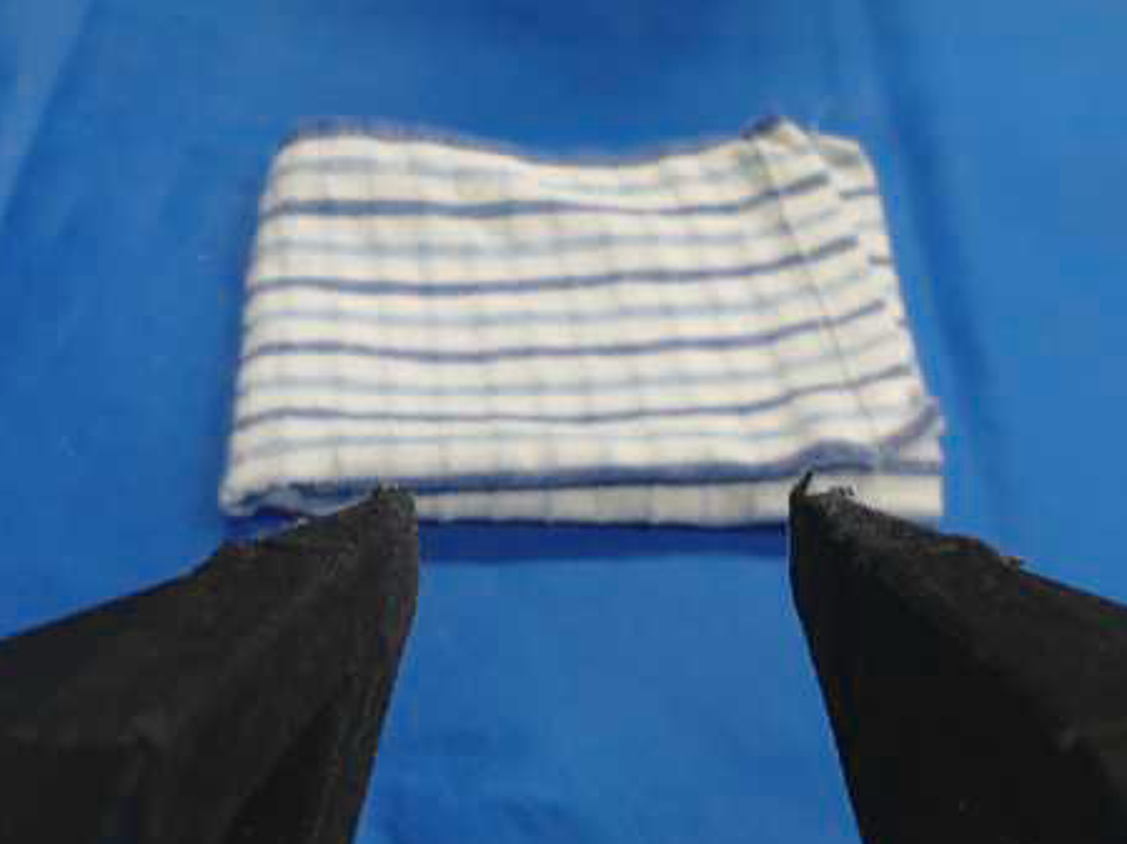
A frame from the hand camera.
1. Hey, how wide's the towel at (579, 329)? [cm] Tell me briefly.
The towel at (579, 329) measures 18.3 cm across.
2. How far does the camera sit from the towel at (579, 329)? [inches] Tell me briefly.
From the lens, the towel at (579, 329) is about 17.5 in away.
